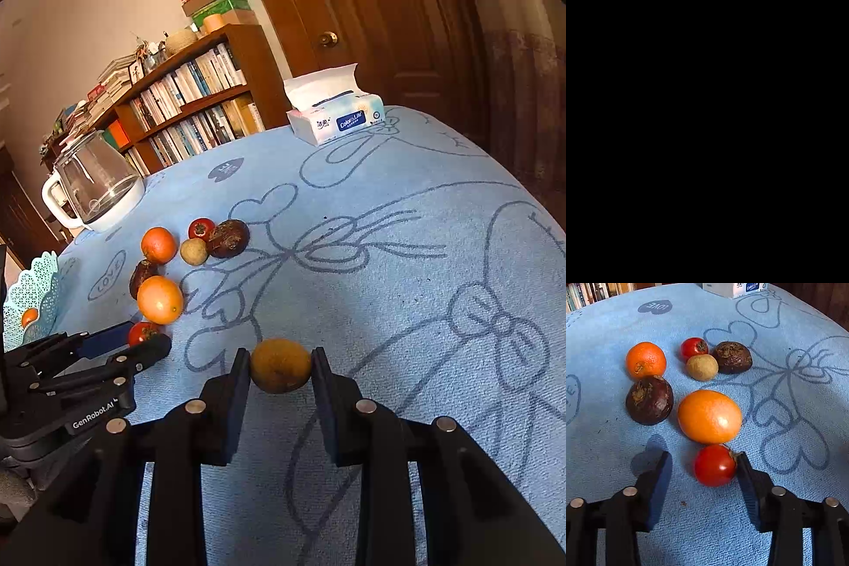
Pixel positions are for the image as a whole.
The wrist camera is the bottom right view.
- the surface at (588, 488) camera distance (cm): 11
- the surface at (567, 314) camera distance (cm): 29
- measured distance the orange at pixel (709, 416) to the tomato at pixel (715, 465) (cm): 3
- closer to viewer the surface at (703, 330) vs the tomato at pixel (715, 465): tomato at pixel (715, 465)
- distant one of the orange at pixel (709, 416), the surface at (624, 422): surface at (624, 422)
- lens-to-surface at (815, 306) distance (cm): 63
